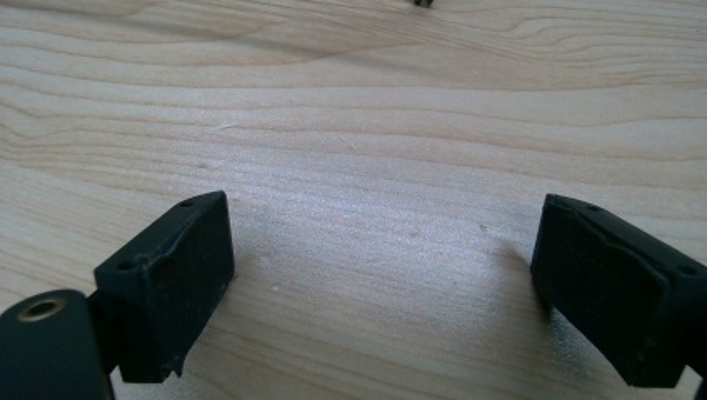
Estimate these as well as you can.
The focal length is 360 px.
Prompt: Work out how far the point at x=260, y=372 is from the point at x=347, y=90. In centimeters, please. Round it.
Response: Somewhere around 9 cm.

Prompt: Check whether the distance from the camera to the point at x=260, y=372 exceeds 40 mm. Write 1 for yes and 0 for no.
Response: 1

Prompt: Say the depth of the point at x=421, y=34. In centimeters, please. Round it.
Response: About 14 cm.

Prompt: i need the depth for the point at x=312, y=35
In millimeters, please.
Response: About 141 mm.

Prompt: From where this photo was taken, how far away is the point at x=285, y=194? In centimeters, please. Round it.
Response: Close to 11 cm.

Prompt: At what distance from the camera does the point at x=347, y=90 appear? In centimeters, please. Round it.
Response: The camera is 13 cm from the point at x=347, y=90.

